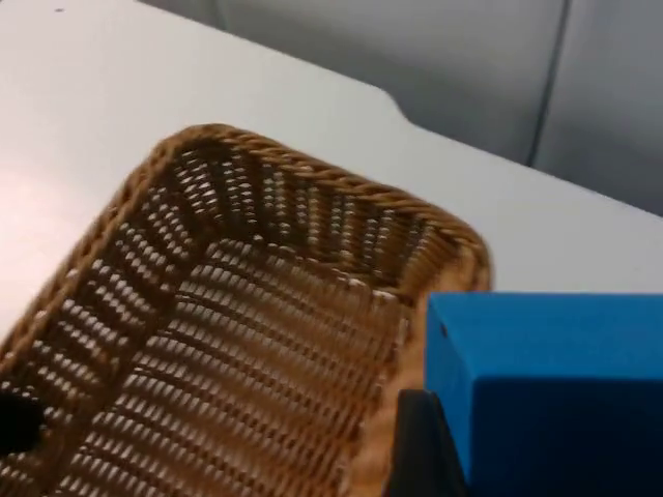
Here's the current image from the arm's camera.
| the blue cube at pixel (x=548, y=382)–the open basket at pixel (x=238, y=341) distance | 42.0 cm. |
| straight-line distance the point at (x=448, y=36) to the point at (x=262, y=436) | 41.7 cm. |
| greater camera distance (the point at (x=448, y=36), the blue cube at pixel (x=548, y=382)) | The point at (x=448, y=36). |
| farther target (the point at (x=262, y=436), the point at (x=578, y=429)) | The point at (x=262, y=436). |
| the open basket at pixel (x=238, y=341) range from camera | 49.2 cm. |
